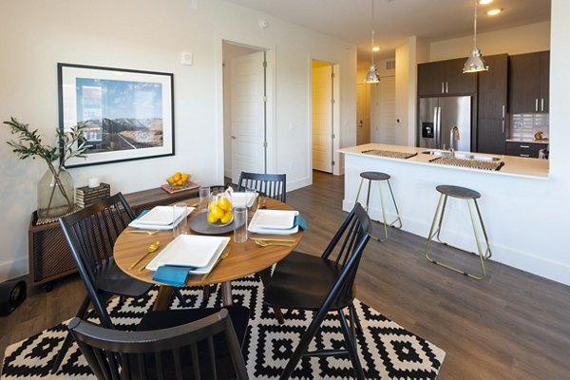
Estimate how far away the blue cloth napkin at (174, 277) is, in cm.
128.0
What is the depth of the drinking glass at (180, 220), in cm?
177.4
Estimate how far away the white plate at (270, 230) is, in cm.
174.5
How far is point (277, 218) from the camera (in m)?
1.890
